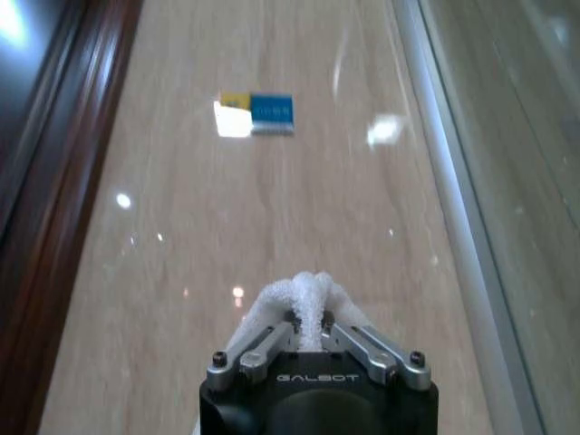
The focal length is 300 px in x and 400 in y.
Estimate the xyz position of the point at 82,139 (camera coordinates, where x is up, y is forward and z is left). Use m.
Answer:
(0.090, 0.414, 0.296)

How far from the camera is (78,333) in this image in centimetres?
34.5

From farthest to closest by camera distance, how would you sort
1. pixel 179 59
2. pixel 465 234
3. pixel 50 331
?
pixel 179 59 → pixel 465 234 → pixel 50 331

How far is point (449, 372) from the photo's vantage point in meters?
0.37

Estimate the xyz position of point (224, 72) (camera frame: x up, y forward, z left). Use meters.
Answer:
(0.195, 0.509, 0.118)

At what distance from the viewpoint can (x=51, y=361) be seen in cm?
32.3

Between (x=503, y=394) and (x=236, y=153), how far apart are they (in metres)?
0.42

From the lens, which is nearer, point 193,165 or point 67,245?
point 67,245

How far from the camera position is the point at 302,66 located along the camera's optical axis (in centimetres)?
53.3

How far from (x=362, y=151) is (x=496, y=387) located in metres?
0.30

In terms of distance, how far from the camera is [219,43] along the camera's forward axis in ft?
1.75

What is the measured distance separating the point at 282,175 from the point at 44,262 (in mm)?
311

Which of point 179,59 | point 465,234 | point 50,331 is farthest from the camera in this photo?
point 179,59

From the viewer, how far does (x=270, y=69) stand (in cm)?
52.3

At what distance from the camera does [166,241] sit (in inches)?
15.52

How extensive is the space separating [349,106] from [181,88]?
283 mm

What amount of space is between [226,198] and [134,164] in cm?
14.2

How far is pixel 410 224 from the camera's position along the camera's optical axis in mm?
437

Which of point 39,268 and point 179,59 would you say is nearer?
point 39,268

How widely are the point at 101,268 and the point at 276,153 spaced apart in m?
0.27

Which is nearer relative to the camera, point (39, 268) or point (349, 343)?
point (349, 343)

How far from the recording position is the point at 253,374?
0.13 metres

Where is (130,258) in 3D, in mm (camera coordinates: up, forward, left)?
(-34, 381, 211)
